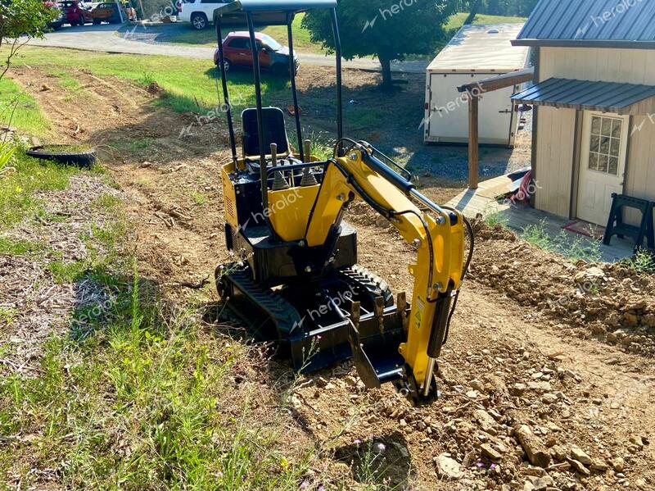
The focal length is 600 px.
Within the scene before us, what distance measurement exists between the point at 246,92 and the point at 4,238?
15116 mm

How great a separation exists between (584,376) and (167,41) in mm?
29646

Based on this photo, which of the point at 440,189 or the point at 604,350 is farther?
the point at 440,189

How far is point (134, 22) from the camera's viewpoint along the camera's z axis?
3619 cm

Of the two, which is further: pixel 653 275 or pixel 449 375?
pixel 653 275

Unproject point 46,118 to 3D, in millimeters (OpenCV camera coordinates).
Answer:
(-7426, -3351, 15875)

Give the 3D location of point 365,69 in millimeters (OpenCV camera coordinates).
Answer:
(1675, -7746, 26453)

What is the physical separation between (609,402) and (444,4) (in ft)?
59.0

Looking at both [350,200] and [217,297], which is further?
[217,297]

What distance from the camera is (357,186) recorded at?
17.4ft

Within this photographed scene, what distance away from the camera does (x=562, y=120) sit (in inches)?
436

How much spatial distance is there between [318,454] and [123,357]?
1.78 m

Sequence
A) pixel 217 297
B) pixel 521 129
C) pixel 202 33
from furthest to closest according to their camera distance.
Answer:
1. pixel 202 33
2. pixel 521 129
3. pixel 217 297

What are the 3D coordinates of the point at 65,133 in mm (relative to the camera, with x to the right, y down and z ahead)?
(-6530, -2800, 15008)

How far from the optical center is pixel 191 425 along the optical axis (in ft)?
13.7

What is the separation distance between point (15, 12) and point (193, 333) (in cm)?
782

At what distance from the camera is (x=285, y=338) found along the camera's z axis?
5.94 metres

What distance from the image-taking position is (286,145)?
25.6 feet

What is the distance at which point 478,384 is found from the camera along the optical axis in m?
5.86

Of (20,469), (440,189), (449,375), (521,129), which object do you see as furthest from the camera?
(521,129)

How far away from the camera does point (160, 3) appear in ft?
126

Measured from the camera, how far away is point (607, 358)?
6.45m

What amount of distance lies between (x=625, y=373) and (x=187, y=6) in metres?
31.7
